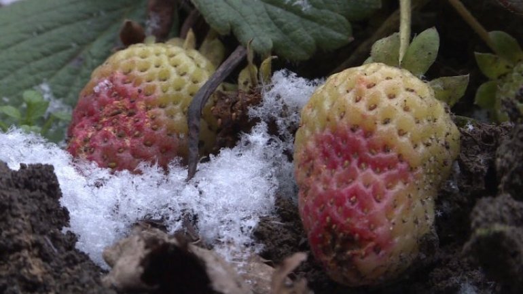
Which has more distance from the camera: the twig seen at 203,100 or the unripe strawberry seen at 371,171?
The twig.
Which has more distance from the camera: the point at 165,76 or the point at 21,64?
The point at 21,64.
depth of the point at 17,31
21.0 centimeters.
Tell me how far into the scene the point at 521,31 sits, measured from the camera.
18.4 centimeters.
